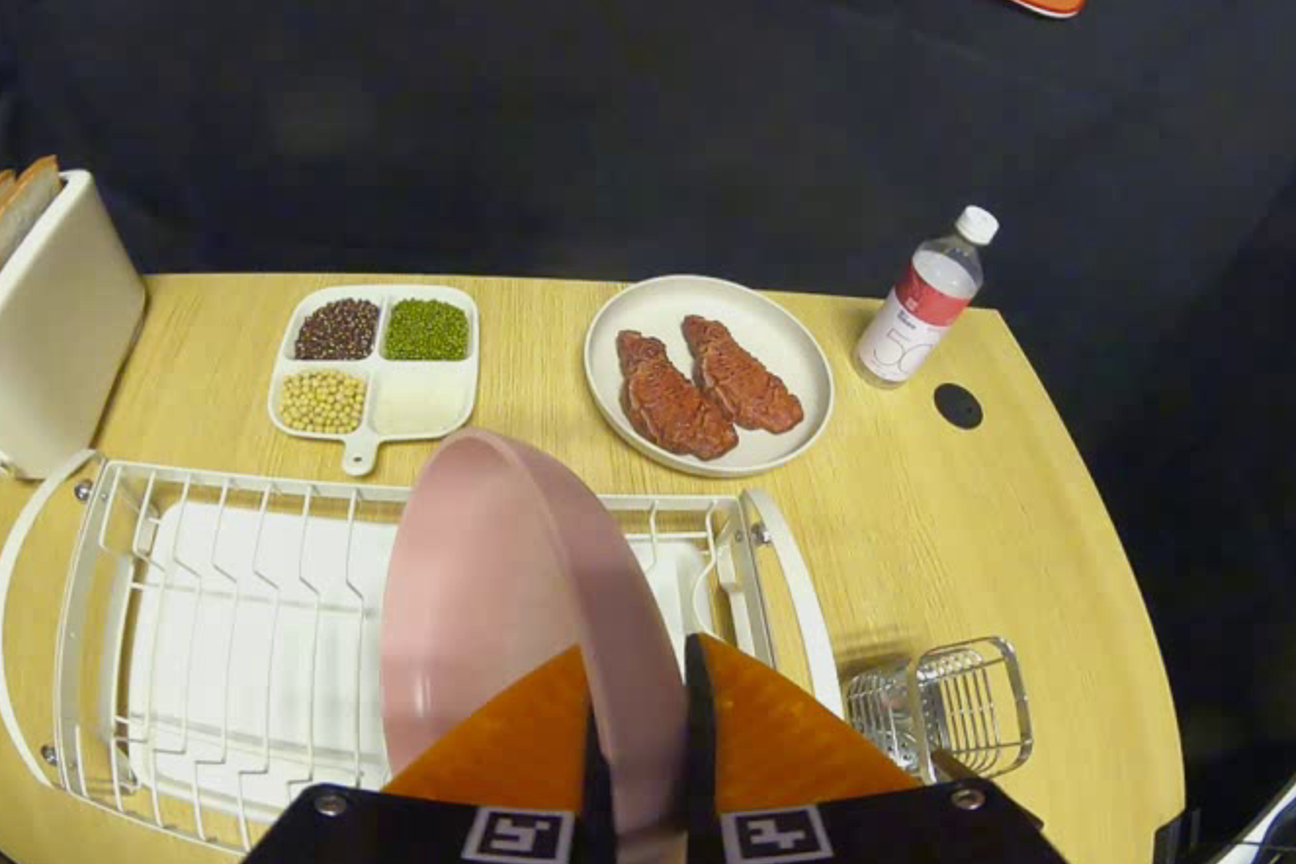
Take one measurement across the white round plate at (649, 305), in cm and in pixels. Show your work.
Actual size ≈ 19.1 cm
Opposite edges: (587, 376), (831, 376)
Apparent size = 831 - 587 = 244 px
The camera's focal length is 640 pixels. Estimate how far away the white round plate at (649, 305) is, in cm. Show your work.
Distance from the camera = focal length × actual size / apparent size = 640 × 19.1 / 244 = 50.1 cm
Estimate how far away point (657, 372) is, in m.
0.467
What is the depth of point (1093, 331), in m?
0.735
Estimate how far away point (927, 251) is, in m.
0.441
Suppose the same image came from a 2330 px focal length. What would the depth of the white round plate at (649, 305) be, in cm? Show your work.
Distance from the camera = focal length × actual size / apparent size = 2330 × 19.1 / 244 = 182.4 cm
